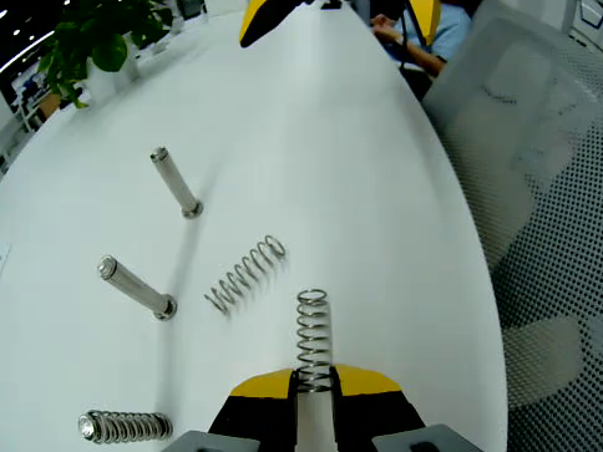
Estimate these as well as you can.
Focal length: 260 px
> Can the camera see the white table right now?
Yes.
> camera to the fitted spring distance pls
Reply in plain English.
It's roughly 3.2 in from the lens.
